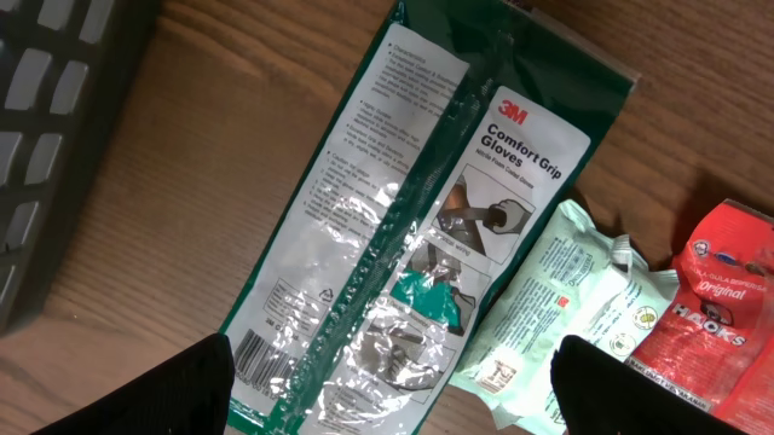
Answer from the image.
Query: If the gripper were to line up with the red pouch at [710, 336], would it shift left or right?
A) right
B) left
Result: A
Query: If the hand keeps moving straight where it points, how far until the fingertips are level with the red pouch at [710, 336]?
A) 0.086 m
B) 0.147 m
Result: A
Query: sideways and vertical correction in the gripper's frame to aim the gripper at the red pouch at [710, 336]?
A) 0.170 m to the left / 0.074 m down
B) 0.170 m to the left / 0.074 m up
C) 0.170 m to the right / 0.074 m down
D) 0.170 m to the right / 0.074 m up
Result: C
